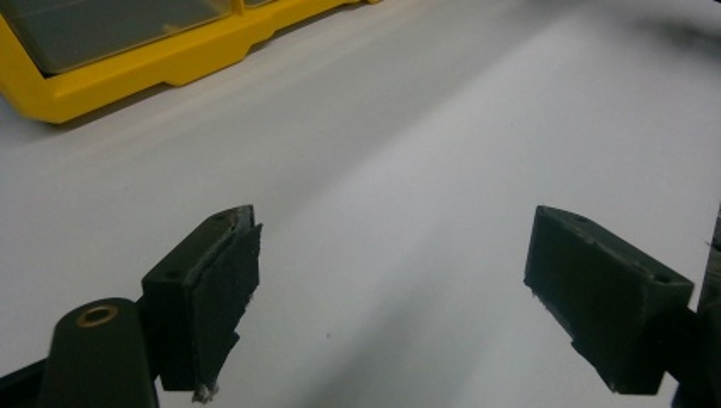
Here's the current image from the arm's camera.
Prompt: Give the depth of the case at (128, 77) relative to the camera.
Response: 20.8 cm

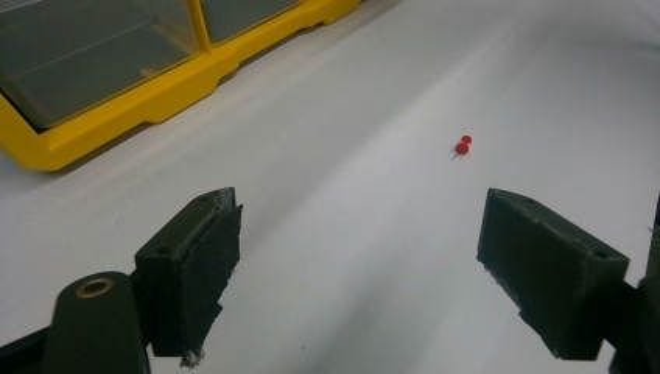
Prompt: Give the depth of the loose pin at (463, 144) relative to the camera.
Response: 23.6 cm

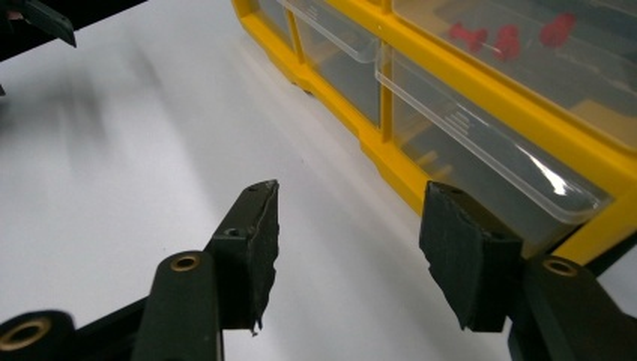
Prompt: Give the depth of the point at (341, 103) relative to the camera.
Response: 26.8 cm

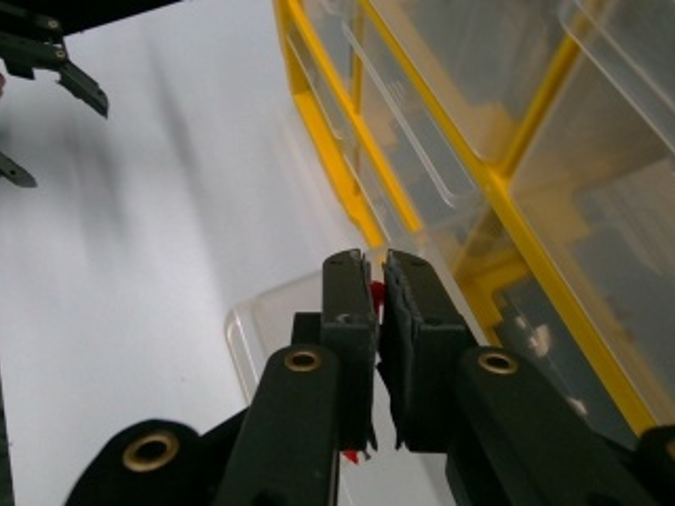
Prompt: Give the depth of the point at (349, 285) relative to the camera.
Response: 9.0 cm

